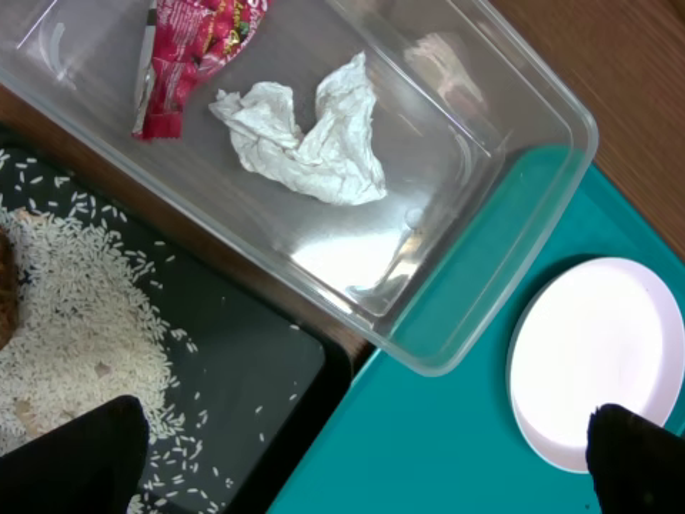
(1) How far back from the lens is the point at x=370, y=484? A rough figure will do. Tell me briefly.
Solution: Looks like 36 cm.
(2) Could you estimate how far the point at x=6, y=466 is from the camera? A rough figure will do. Tell me briefly.
Solution: About 7 cm.
(3) Tell me the distance from the viewpoint to the point at x=90, y=154. A rough figure will do. Tell me briefly.
Solution: Depth: 30 cm.
(4) Check whether the distance from the camera to the point at x=671, y=323 is below 60 cm. Yes or no?
Solution: Yes
(5) How far from the camera would you say the point at x=219, y=86 is? A rough figure will do. Tell me briefly.
Solution: Roughly 31 cm.
(6) How far does the camera sit from the point at x=434, y=326? A rough figure will do. Answer in a sentence.
Solution: The depth is 30 cm.
(7) Could you work out the distance between the point at x=90, y=154 and the point at x=370, y=484? A rough figure will do. Tell me briefly.
Solution: ~31 cm
(8) At what distance from the camera does the point at x=273, y=279 appear? A rough figure will do. Tell me briefly.
Solution: Depth: 33 cm.
